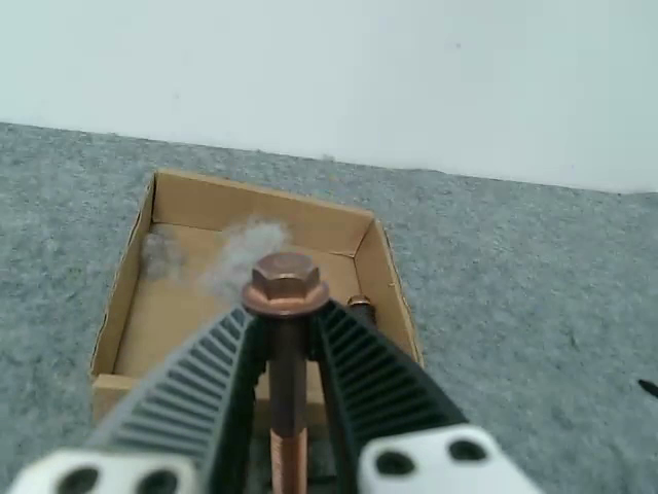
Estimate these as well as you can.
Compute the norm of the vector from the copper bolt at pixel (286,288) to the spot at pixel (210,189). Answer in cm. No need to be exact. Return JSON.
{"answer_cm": 20}
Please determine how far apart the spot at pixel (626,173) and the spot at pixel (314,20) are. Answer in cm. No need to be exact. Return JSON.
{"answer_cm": 43}
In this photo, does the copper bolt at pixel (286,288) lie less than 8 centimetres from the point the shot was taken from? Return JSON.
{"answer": false}
